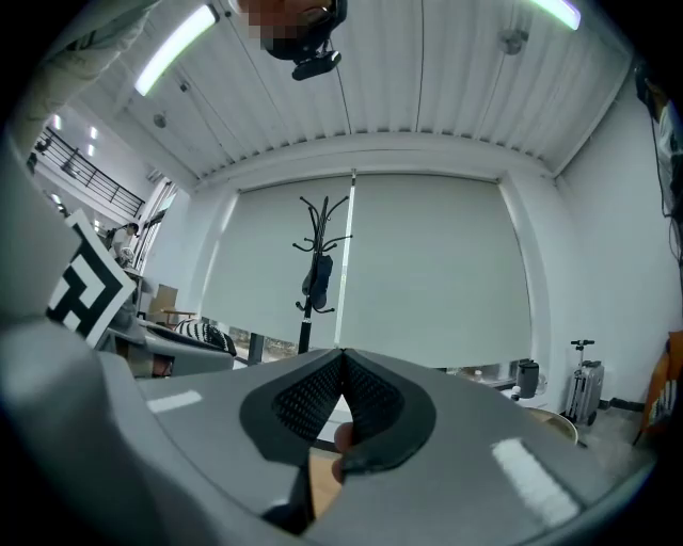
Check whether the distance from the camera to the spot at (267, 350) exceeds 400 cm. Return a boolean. false
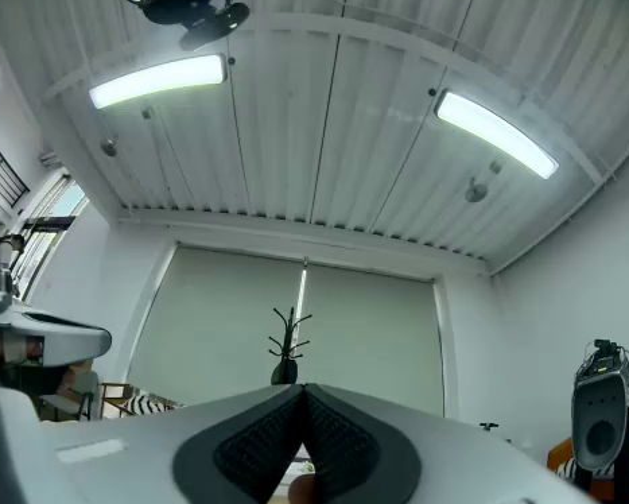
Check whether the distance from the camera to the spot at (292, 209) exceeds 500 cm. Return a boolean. false
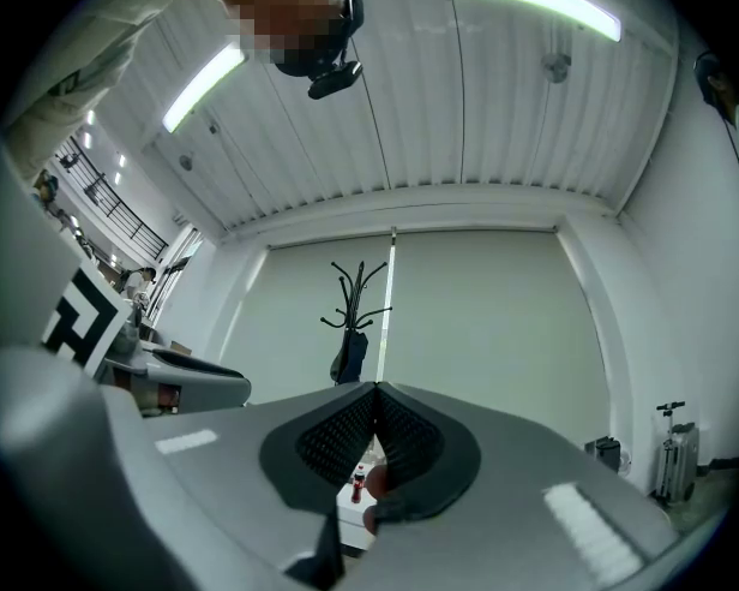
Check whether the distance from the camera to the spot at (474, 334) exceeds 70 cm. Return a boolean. true
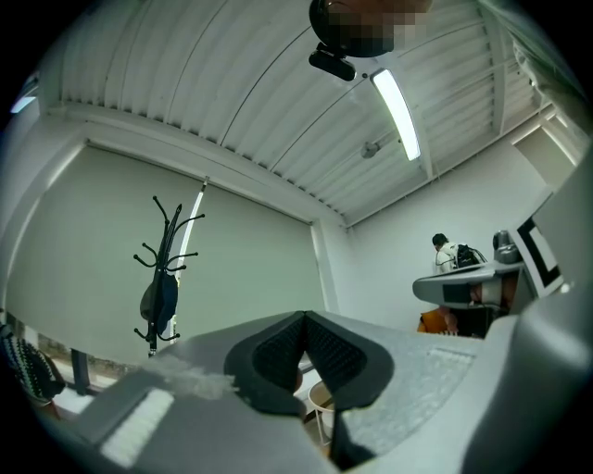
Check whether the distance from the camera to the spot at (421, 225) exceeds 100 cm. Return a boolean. true
